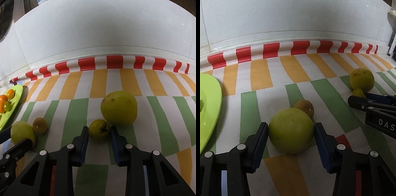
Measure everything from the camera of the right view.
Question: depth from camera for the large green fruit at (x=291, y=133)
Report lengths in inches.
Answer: 3.9

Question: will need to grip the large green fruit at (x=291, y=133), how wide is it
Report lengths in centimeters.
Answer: 4.4

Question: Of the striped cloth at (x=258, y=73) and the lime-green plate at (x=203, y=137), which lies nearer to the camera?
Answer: lime-green plate

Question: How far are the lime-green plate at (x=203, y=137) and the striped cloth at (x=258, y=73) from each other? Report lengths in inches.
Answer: 6.3

